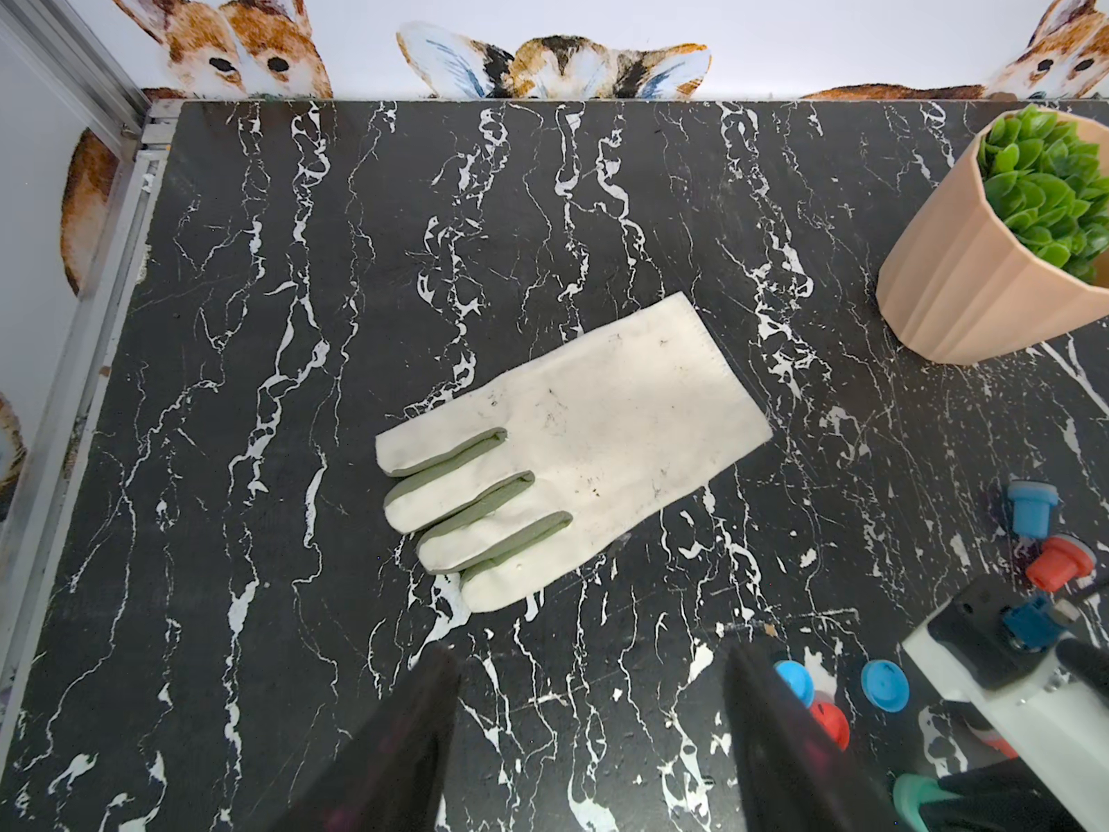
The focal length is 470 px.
the white glove @ x=599, y=431 long side	235 mm
the white glove @ x=599, y=431 breadth	132 mm
the green succulent @ x=1047, y=188 camera range	277 mm
